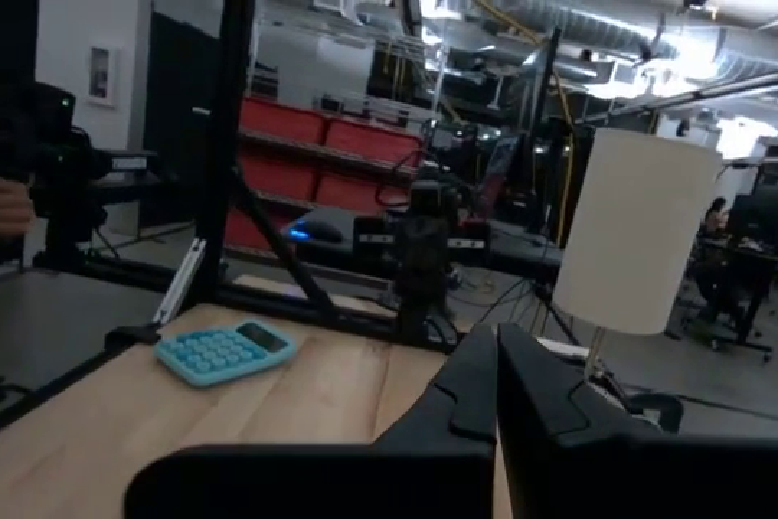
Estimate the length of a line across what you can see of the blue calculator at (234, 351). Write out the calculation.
Physical span ≈ 16.0 cm
Edges: (168, 366), (292, 339)
Span in the image = sqrt((292 - 168)^2 + (366 - 339)^2) = 127 px
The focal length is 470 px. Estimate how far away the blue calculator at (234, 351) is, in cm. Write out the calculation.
Distance from the camera = focal length * physical span / span in the image = 470 * 16.0 / 127 = 59.2 cm
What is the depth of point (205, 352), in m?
0.581
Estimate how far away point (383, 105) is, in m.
4.539
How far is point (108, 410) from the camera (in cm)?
47.7
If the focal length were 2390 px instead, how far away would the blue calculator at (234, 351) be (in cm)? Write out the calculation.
Distance from the camera = focal length * physical span / span in the image = 2390 * 16.0 / 127 = 301.1 cm
